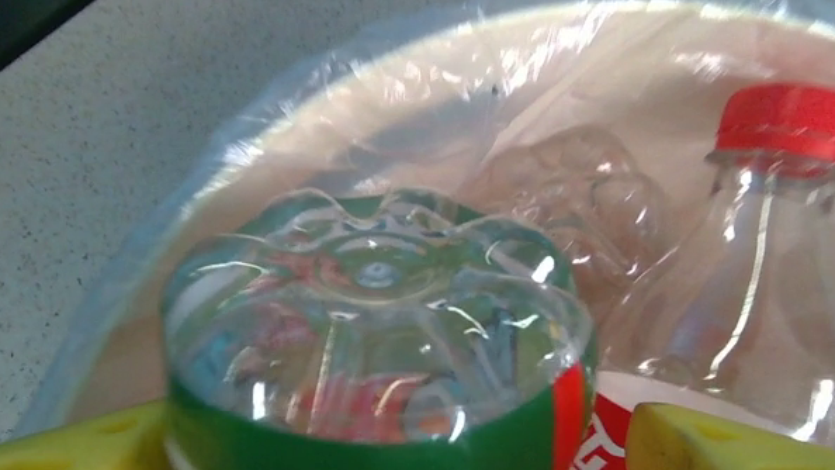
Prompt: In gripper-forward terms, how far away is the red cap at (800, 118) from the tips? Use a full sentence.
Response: Looking down the gripper's axis, the fingertips are behind the red cap at (800, 118) by 5.9cm.

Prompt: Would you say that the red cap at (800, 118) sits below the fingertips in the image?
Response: No.

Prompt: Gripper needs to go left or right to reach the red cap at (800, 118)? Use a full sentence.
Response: From the hand's current position, the red cap at (800, 118) is to the right.

